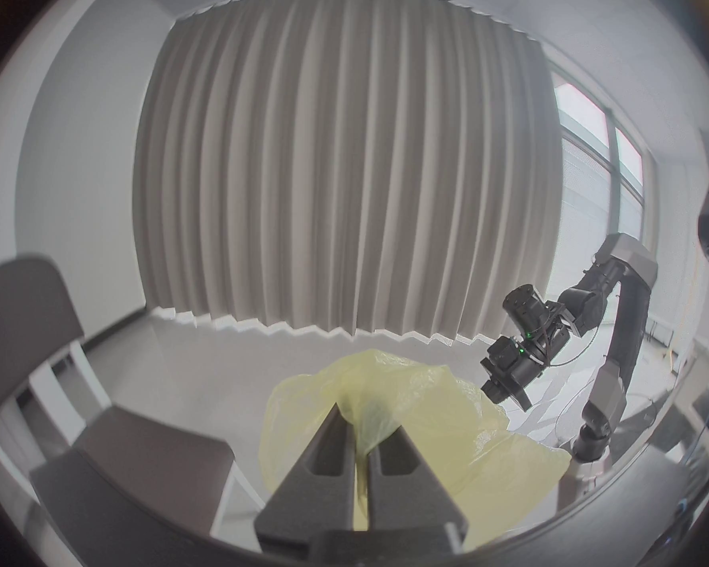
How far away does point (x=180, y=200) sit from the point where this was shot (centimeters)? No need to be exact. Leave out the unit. 111
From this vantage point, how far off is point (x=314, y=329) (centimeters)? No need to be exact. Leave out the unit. 148
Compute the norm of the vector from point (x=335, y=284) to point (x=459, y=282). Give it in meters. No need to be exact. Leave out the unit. 0.84
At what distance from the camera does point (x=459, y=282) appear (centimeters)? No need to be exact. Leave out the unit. 131
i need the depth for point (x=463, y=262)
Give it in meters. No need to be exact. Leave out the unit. 1.26
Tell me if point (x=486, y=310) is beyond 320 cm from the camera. No
